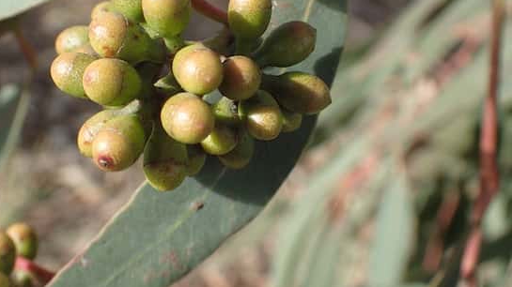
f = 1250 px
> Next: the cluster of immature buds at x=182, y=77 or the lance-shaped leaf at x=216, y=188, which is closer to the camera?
cluster of immature buds
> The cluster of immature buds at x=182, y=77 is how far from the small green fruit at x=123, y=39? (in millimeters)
8
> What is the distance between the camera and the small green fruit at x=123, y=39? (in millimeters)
127
